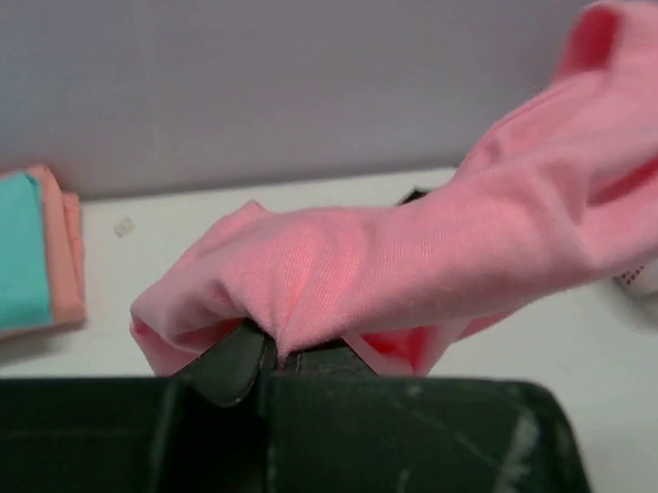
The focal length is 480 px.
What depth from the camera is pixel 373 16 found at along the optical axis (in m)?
0.56

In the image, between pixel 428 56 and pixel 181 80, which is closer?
pixel 181 80

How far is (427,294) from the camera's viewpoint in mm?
116

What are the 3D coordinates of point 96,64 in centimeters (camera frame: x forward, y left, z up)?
(50.2, 25.2, 19.7)

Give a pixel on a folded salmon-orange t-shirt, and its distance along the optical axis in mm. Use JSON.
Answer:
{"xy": [59, 258], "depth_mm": 507}

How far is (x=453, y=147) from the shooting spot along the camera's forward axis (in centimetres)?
77.8

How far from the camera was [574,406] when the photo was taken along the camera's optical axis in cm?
55.6

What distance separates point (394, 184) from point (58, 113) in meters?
0.47

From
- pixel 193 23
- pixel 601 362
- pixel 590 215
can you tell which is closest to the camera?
pixel 590 215

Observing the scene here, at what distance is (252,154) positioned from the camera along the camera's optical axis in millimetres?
664

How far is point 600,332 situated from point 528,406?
69.2 cm

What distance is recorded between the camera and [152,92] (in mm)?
547

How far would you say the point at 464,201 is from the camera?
0.425 feet

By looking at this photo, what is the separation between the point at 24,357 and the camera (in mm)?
491

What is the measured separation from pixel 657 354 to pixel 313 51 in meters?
0.58

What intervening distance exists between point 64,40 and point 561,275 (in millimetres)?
530

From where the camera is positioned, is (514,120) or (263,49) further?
(263,49)

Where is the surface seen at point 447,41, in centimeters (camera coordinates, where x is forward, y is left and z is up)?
(61.6, -15.3, 26.4)
